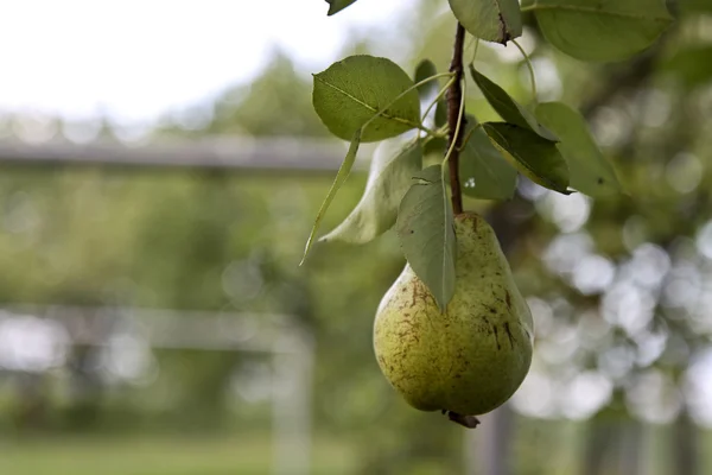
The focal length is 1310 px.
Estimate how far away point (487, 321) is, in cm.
59.6
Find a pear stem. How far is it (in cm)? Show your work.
Position in the image: (455, 116)
Edge pixels: (455, 211), (457, 24)
Size in pixels = sqrt((457 - 455)**2 + (211 - 24)**2) = 187 px
Actual size ~ 9.0 cm
Distance = focal length * actual size / size in pixels = 1310 * 9.0 / 187 = 63.0 cm
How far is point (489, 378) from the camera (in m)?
0.593
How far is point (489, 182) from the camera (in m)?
0.692
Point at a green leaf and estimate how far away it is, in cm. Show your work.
Position in the image: (428, 233)
Edge pixels: (421, 171), (442, 310)
Size in pixels = sqrt((442 - 421)**2 + (310 - 171)**2) = 141 px
Actual size ~ 6.1 cm
Distance = focal length * actual size / size in pixels = 1310 * 6.1 / 141 = 56.7 cm
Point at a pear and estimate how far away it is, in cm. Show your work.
Position in the image: (459, 334)
Edge pixels: (433, 410), (488, 225)
Size in pixels = sqrt((488 - 433)**2 + (410 - 225)**2) = 193 px
Actual size ~ 8.9 cm
Distance = focal length * actual size / size in pixels = 1310 * 8.9 / 193 = 60.4 cm
